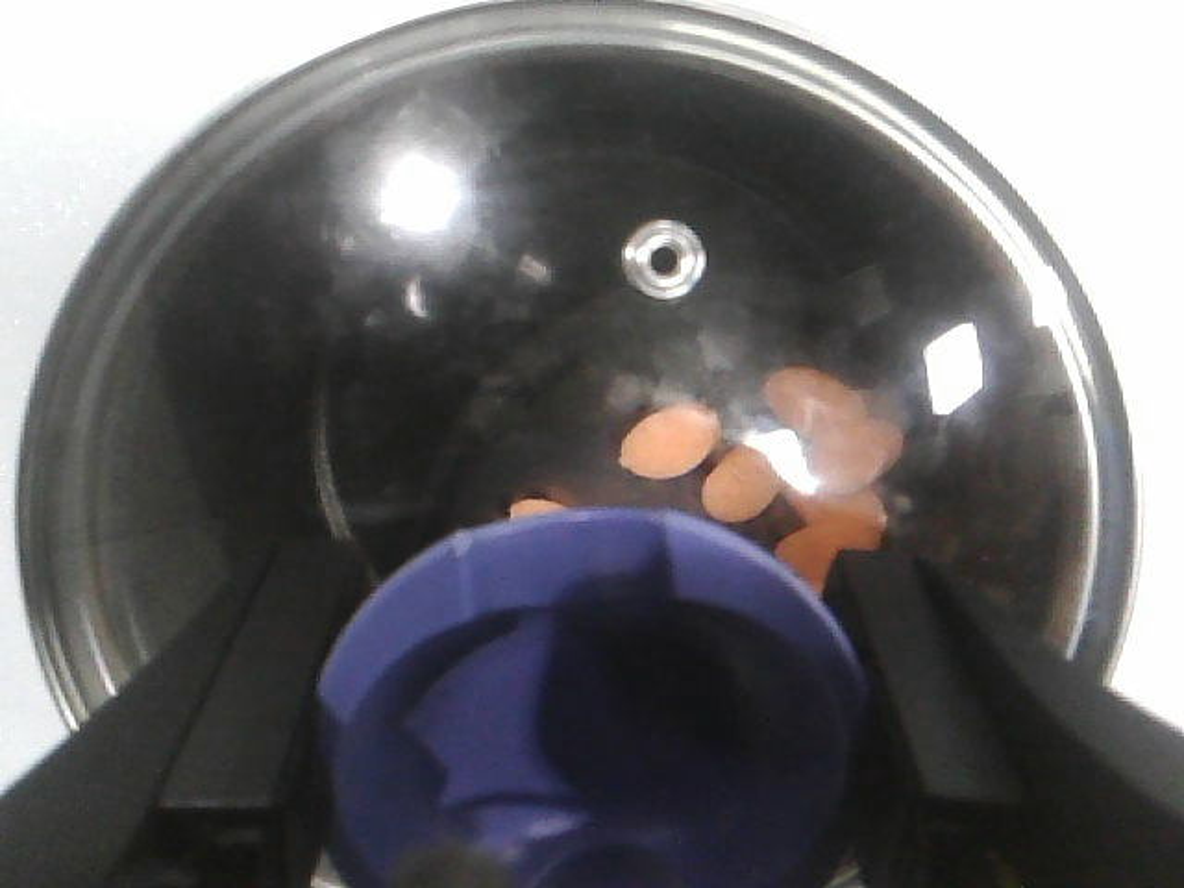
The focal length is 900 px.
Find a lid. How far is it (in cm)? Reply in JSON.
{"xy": [400, 306], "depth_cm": 22.9}
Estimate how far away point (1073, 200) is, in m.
0.227
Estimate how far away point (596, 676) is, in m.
0.105
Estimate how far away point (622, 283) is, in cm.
23.0
